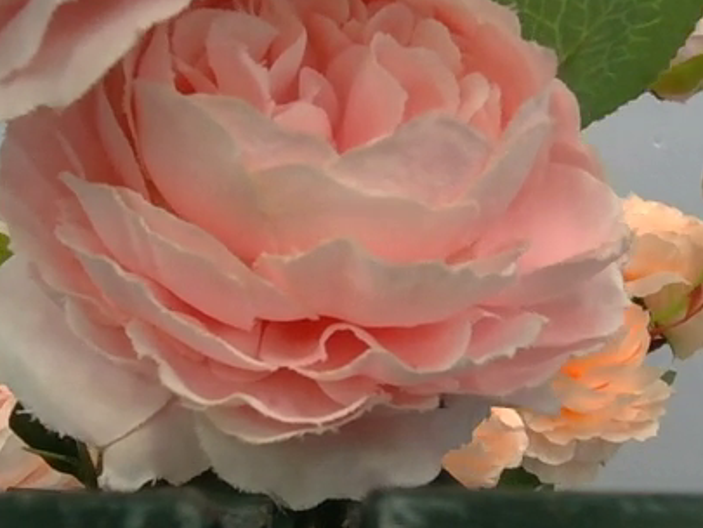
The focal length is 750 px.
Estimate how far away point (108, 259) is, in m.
0.090
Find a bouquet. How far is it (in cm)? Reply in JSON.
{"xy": [337, 296], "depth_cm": 8.9}
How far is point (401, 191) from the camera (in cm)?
9.0
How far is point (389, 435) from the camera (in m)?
0.095
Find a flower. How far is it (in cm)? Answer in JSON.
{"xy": [311, 212], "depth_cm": 8.9}
